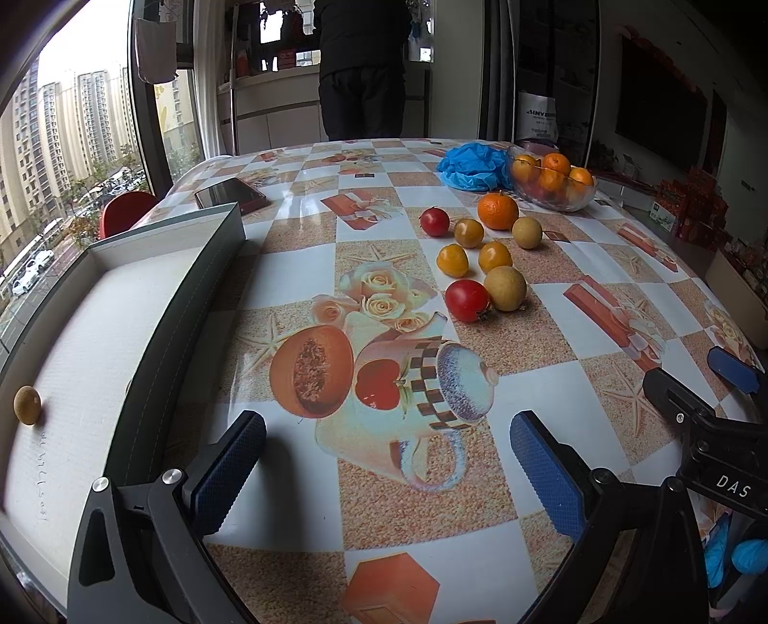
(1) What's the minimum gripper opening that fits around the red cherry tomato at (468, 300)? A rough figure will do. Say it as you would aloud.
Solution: two centimetres
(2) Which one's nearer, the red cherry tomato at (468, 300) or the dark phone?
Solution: the red cherry tomato
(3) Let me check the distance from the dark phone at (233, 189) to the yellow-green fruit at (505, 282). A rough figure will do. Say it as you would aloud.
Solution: thirty-six centimetres
